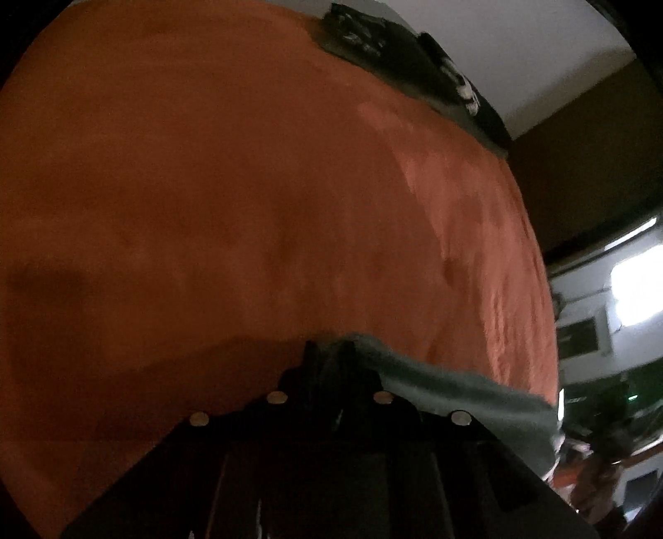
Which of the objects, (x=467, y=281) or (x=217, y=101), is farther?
(x=467, y=281)

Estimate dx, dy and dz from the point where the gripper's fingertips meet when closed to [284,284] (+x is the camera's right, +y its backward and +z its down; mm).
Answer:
(-28, -18, -33)

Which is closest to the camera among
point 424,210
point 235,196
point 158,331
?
point 158,331

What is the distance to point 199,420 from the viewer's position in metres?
0.081

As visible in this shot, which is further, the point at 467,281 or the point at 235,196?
the point at 467,281

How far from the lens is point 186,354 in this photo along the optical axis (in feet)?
0.371

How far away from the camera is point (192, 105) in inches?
5.63

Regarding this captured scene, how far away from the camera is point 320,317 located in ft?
0.504

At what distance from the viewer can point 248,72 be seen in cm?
17.6

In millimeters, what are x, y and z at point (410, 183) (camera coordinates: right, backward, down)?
(82, -240, -102)

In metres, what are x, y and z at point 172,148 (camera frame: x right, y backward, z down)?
(-0.108, -0.131, -0.091)

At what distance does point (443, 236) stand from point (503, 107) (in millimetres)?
1013

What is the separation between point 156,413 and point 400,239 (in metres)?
0.215

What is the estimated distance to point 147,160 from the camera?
120 mm

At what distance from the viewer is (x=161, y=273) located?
0.115 metres

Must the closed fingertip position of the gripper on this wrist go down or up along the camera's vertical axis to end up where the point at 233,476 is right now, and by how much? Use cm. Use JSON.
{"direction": "down", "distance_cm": 2.8}

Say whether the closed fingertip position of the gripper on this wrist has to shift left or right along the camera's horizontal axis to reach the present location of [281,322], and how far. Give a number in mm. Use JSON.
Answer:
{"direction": "left", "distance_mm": 28}

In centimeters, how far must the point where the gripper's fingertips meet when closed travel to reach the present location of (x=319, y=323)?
2.5

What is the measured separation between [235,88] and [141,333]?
0.682ft

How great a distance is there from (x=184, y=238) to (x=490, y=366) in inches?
12.07

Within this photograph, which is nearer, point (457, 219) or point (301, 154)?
point (301, 154)

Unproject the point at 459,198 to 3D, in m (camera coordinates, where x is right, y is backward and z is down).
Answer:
(0.167, -0.289, -0.108)

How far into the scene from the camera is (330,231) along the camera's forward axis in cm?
17.5

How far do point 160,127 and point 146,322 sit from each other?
0.137 m

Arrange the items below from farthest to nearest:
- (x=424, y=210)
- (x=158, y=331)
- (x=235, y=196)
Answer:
(x=424, y=210) > (x=235, y=196) > (x=158, y=331)

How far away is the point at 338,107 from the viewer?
8.75 inches

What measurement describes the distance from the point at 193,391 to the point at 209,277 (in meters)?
0.062
